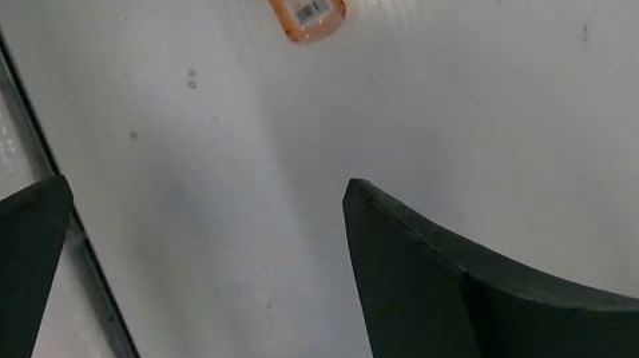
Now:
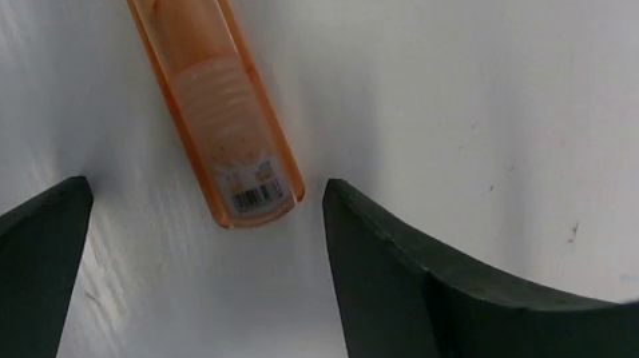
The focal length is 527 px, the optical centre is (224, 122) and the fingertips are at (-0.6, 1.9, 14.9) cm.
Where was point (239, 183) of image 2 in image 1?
[298, 2]
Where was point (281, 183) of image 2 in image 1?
[327, 0]
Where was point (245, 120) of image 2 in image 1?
out of view
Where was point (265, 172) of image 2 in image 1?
out of view
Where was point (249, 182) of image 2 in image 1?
[304, 0]
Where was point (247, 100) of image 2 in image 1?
out of view
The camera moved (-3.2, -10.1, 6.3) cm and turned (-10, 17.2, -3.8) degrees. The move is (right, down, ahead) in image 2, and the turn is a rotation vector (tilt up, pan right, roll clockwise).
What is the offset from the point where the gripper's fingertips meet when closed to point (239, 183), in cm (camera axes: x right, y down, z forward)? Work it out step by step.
In image 1: (298, 2)
Lens distortion: small
Without the rotation = (298, 2) rotated by (10, -17.2, 3.8) degrees = (149, -100)
Parallax in y = -100 - 183 = -283 px
Pixels from centre = -100 - 122 = -222 px
Depth = (focal length · move down - pixels from centre · move ahead) / parallax = (527 · (-10.1) - (-222) · 6.3) / (-283) = (-5322.7 - (-1398.6)) / (-283) = -3924.1 / (-283) = 13.9 cm
Right of the camera = (x - centre x) · depth / focal length = (239 - 224) · 13.9 / 527 = 0.4 cm
Down from the camera = (y - centre y) · depth / focal length = (183 - 122) · 13.9 / 527 = 1.6 cm
Offset = (right, down, depth) - fingertips = (0.4, 1.6, 13.9) - (-0.6, 1.9, 14.9) = (1.0, -0.3, -1.0) cm
Between the fingers? yes
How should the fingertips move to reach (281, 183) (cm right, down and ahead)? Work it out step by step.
In image 1: (327, 0)
Lens distortion: small
Without the rotation = (327, 0) rotated by (10, -17.2, 3.8) degrees = (180, -98)
Parallax in y = -98 - 183 = -281 px
Pixels from centre = -98 - 122 = -220 px
Depth = (focal length · move down - pixels from centre · move ahead) / parallax = (527 · (-10.1) - (-220) · 6.3) / (-281) = (-5322.7 - (-1386)) / (-281) = -3936.7 / (-281) = 14.0 cm
Right of the camera = (x - centre x) · depth / focal length = (281 - 224) · 14.0 / 527 = 1.5 cm
Down from the camera = (y - centre y) · depth / focal length = (183 - 122) · 14.0 / 527 = 1.6 cm
Offset = (right, down, depth) - fingertips = (1.5, 1.6, 14.0) - (-0.6, 1.9, 14.9) = (2.1, -0.3, -0.9) cm
Between the fingers? maybe
